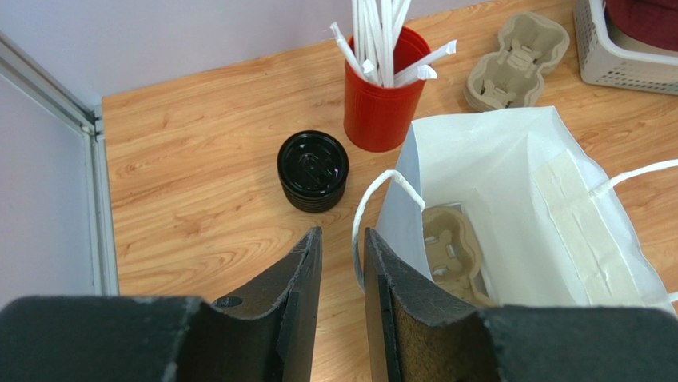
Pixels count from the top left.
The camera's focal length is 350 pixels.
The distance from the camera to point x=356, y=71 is 417 millimetres.
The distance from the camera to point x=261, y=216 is 500 millimetres.
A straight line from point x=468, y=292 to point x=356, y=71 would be 306 millimetres long.
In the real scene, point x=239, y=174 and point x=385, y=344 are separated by 475 millimetres, point to point.
